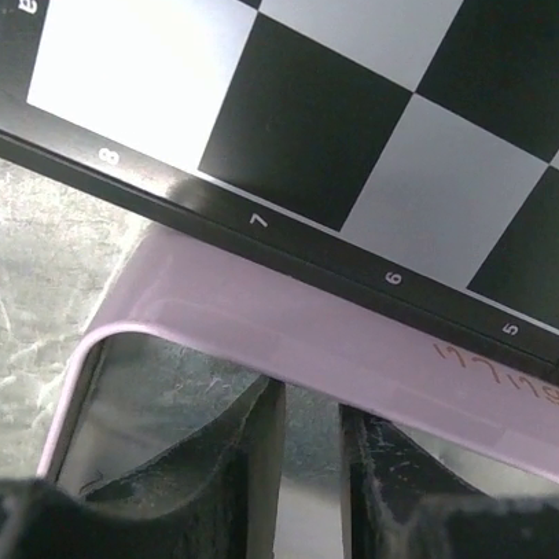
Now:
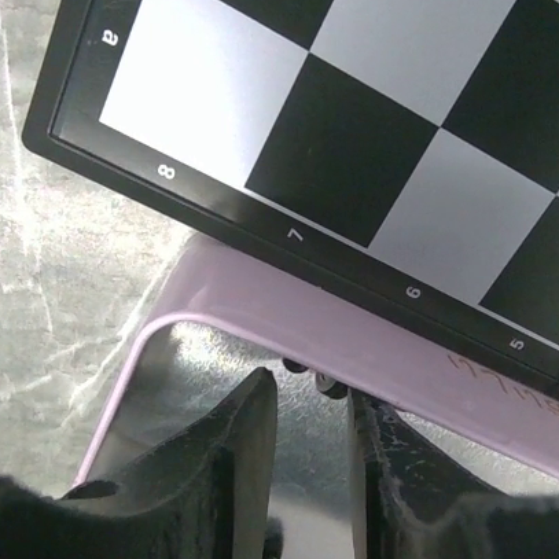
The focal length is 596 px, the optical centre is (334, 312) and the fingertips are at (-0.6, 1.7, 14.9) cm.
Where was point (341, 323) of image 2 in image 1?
[310, 318]
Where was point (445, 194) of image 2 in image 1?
[423, 170]
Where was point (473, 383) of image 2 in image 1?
[461, 374]
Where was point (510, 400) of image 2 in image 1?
[502, 389]
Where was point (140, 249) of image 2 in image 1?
[96, 239]
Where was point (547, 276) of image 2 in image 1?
[541, 255]
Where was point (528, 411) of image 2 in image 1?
[522, 401]
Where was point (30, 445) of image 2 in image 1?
[2, 447]
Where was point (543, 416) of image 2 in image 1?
[539, 406]
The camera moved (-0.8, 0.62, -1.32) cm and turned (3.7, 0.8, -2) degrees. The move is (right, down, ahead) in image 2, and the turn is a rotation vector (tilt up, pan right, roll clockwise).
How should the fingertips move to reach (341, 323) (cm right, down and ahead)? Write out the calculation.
Match in image 1: (310, 318)
Lens distortion: small
Corrected for the turn = (310, 318) rotated by (-3.7, -0.8, 2) degrees = (301, 356)
Shift in x = 301 - 341 = -40 px
Pixels from centre = 301 - 334 = -33 px
Depth = (focal length * move right - pixels from centre * move ahead) / shift = (596 * (-0.8) - (-33) * (-1.32)) / (-40) = (-476.8 - 43.56) / (-40) = -520.36 / (-40) = 13.0 cm
Right of the camera = (x - centre x) * depth / focal length = (341 - 334) * 13.0 / 596 = 0.2 cm
Down from the camera = (y - centre y) * depth / focal length = (323 - 312) * 13.0 / 596 = 0.2 cm
From the fingertips = (right, down, depth) - fingertips = (0.2, 0.2, 13.0) - (-0.6, 1.7, 14.9) = (0.8, -1.5, -1.9) cm
Would the fingertips close on that exact spot? no
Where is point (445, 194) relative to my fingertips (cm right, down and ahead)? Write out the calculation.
Match in image 1: (423, 170)
Lens distortion: small
Corrected for the turn = (423, 170) rotated by (-3.7, -0.8, 2) degrees = (418, 213)
Shift in x = 418 - 445 = -27 px
Pixels from centre = 418 - 334 = 84 px
Depth = (focal length * move right - pixels from centre * move ahead) / shift = (596 * (-0.8) - 84 * (-1.32)) / (-27) = (-476.8 - (-110.88)) / (-27) = -365.92 / (-27) = 13.6 cm
Right of the camera = (x - centre x) * depth / focal length = (445 - 334) * 13.6 / 596 = 2.5 cm
Down from the camera = (y - centre y) * depth / focal length = (194 - 312) * 13.6 / 596 = -2.7 cm
From the fingertips = (right, down, depth) - fingertips = (2.5, -2.7, 13.6) - (-0.6, 1.7, 14.9) = (3.1, -4.4, -1.3) cm
Would the fingertips close on that exact spot? no
